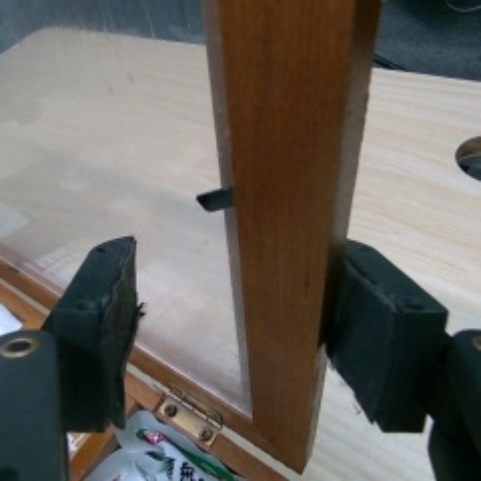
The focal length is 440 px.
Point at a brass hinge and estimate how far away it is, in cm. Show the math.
Position in the image: (185, 413)
Edges: (163, 397), (218, 434)
Span in the image = sqrt((218 - 163)^2 + (434 - 397)^2) = 66 px
Real span ≈ 2.5 cm
Depth = focal length * real span / span in the image = 440 * 2.5 / 66 = 16.7 cm
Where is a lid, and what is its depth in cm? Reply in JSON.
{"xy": [73, 79], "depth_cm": 7.9}
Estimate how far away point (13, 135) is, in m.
0.113
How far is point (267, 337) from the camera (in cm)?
8.9
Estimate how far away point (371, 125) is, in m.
0.320
